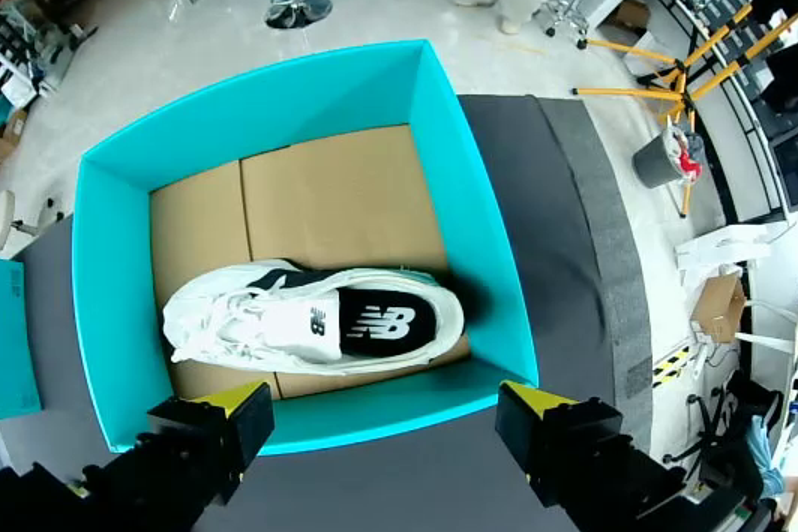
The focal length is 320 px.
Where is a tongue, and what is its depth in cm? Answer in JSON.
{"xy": [300, 328], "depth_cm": 22.9}
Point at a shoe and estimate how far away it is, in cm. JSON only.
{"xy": [270, 315], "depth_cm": 23.2}
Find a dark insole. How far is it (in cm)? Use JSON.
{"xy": [384, 322], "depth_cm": 27.9}
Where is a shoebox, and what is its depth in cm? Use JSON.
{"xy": [335, 158], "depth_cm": 34.3}
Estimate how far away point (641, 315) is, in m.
0.351
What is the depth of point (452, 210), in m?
0.284
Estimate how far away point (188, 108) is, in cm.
21.6
